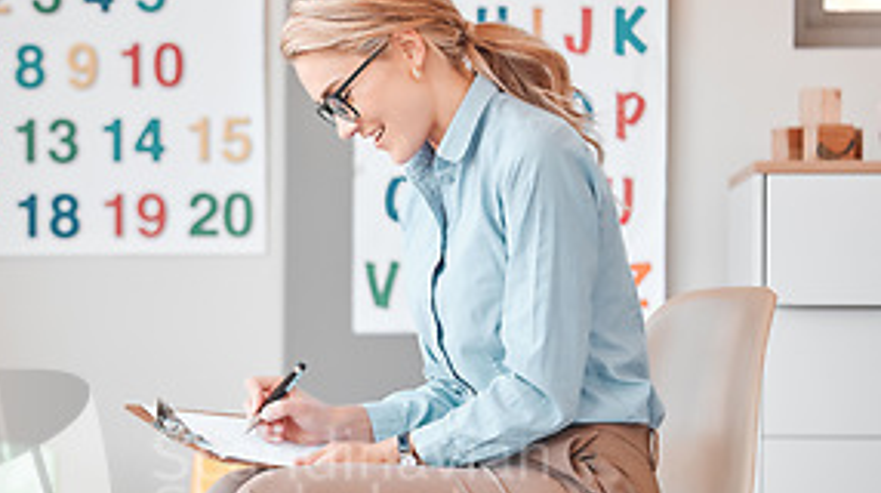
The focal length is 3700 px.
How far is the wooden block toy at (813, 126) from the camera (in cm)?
600.3
